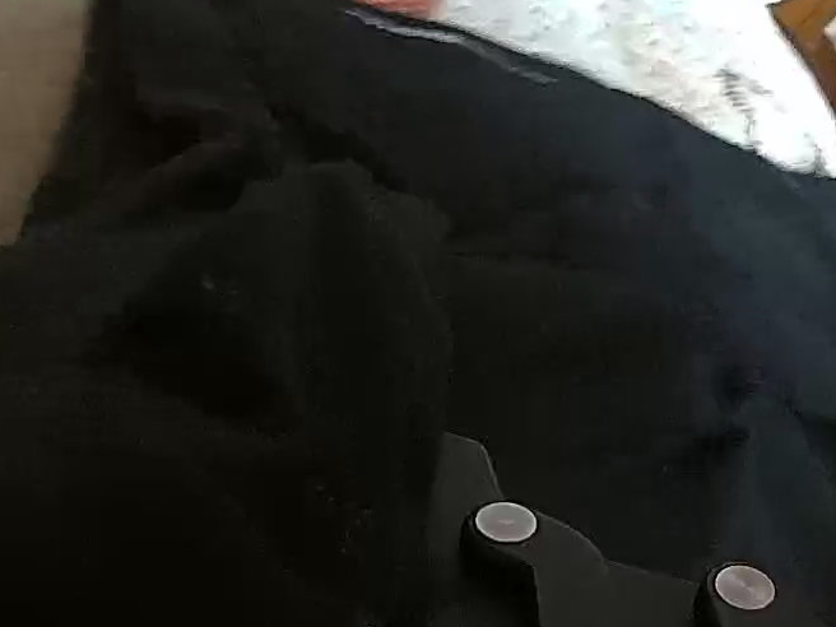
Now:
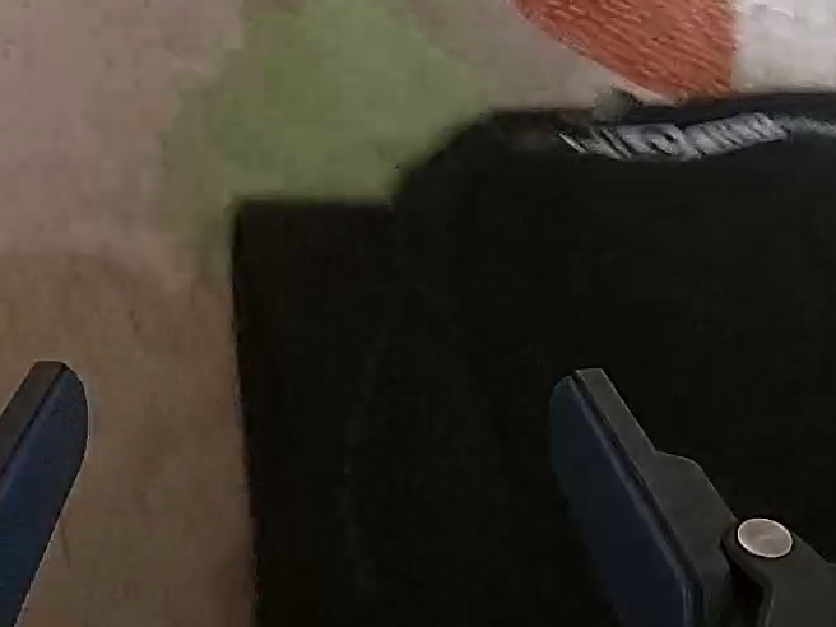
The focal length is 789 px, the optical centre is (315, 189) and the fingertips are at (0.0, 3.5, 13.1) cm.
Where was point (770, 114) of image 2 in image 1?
[447, 33]
